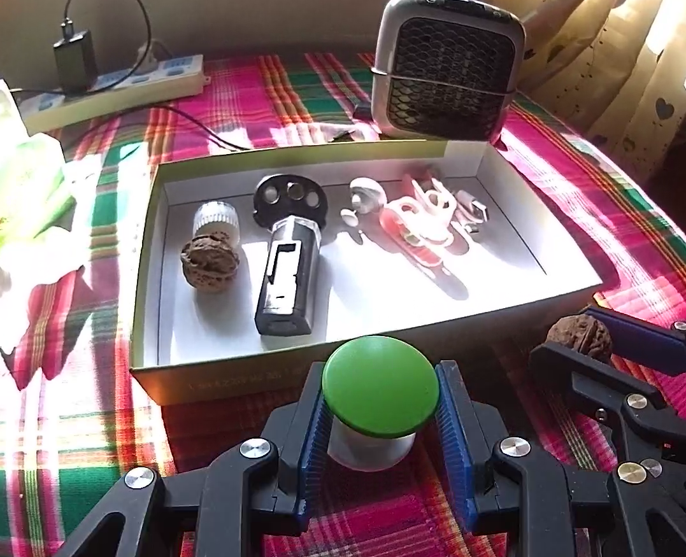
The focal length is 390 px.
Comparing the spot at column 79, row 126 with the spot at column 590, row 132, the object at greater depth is the spot at column 590, row 132.
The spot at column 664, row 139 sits 62.6 cm from the camera.
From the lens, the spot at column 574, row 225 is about 27.9 cm away.
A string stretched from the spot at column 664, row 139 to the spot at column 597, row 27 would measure 37.8 cm.
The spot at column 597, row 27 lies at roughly 44.3 cm from the camera.
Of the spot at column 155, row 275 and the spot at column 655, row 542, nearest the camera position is the spot at column 655, row 542.
